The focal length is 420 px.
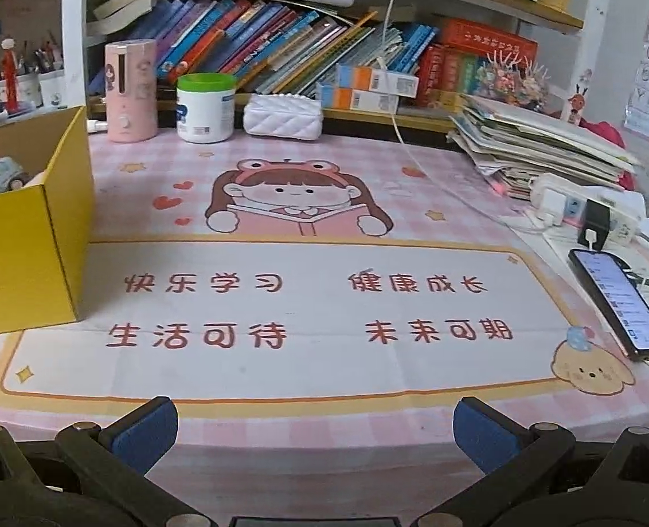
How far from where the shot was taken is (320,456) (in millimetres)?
244

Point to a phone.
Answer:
(618, 302)

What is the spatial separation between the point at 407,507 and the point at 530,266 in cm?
31.1

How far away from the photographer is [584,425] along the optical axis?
273mm

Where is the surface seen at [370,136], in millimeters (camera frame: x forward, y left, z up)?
(772, -86, 237)

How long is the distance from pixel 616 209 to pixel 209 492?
1.992 ft

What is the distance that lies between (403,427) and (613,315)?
275 mm

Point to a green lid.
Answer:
[206,82]

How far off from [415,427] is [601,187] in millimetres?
541

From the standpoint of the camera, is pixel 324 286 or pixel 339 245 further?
pixel 339 245

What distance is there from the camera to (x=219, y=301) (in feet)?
1.11

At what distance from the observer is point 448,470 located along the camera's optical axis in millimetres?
256

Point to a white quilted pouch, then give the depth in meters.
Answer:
(283, 116), 0.644 meters

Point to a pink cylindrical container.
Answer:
(131, 90)

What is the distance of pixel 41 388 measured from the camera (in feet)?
0.78

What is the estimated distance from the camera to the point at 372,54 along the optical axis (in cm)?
74.4

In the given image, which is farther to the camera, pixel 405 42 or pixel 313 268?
pixel 405 42

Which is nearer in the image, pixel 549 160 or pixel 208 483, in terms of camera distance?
pixel 208 483

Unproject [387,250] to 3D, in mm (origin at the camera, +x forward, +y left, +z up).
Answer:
(436, -64, 14)

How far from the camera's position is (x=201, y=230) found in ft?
1.39

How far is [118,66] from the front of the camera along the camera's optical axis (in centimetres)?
54.2
